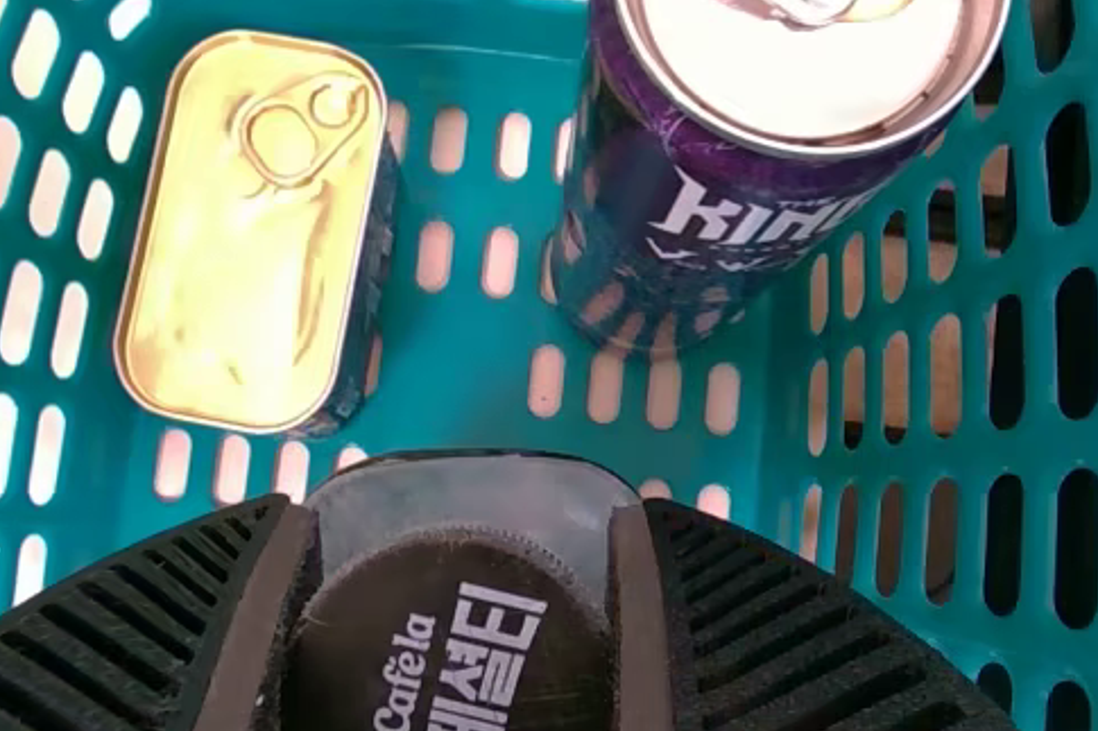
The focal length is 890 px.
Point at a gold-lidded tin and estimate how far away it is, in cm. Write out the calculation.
Location: (263, 243)
Opposite edges: (228, 426), (299, 38)
Apparent size = sqrt((299 - 228)^2 + (426 - 38)^2) = 394 px
Actual size ≈ 10.0 cm
Depth = focal length * actual size / apparent size = 890 * 10.0 / 394 = 22.6 cm
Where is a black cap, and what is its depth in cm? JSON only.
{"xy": [449, 673], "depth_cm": 10.1}
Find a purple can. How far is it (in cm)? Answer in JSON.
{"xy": [782, 59], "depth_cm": 12.0}
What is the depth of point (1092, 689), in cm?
13.1
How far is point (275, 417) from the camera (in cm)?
21.5
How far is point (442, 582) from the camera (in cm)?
10.2
